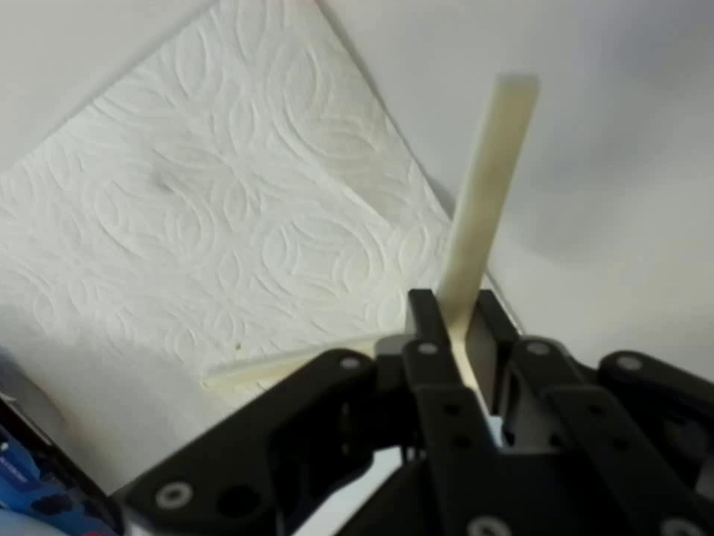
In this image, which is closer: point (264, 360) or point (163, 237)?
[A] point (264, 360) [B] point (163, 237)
B

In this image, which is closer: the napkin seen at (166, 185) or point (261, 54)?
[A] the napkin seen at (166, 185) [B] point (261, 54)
B

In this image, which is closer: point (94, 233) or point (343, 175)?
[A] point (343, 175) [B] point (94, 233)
A

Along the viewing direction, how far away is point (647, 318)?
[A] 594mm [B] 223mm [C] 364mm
B

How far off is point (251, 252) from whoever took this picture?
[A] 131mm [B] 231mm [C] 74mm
B

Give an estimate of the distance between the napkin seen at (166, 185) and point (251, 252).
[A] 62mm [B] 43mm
B

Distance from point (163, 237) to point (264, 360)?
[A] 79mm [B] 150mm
A

